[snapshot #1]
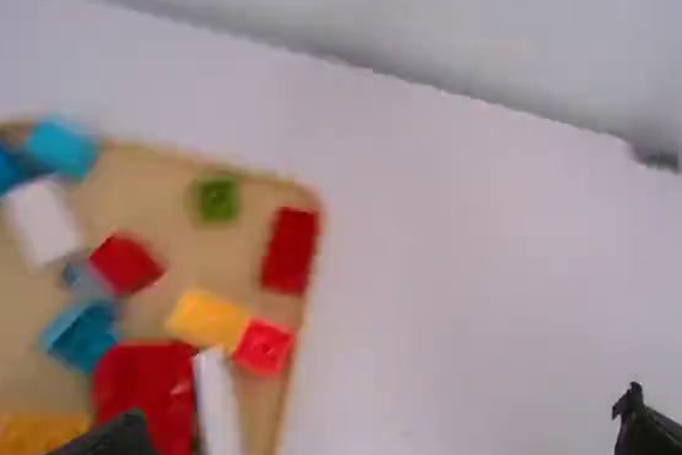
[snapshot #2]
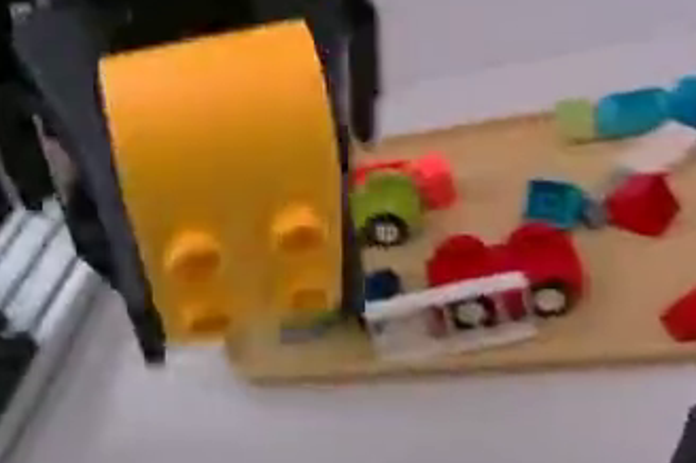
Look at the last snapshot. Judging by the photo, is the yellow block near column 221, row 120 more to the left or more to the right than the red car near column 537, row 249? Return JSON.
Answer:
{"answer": "left"}
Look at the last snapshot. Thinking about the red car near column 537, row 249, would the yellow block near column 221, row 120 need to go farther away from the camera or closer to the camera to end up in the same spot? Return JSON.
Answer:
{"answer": "farther"}
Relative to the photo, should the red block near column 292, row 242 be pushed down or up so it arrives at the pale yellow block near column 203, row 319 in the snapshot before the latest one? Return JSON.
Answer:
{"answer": "down"}
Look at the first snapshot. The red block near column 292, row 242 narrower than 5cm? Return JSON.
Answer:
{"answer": true}
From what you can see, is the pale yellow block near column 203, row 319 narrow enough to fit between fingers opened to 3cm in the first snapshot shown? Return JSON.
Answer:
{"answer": false}
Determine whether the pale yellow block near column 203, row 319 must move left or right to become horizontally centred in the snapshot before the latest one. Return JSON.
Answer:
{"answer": "right"}
